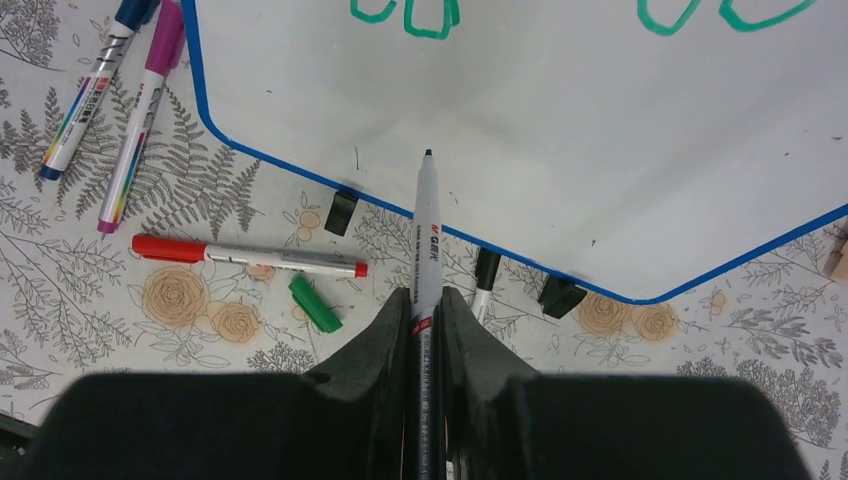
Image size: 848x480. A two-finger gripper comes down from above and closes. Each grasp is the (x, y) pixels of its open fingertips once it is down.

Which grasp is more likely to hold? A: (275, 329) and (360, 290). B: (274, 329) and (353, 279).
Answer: A

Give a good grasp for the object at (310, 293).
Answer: [[293, 321], [335, 287]]

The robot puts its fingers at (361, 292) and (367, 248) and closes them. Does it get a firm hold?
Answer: No

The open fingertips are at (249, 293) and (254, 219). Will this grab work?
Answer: Yes

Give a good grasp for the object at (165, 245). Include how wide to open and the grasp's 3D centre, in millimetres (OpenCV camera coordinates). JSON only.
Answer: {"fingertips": [[255, 281], [259, 232]], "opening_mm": 31, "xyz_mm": [-109, 8, 274]}

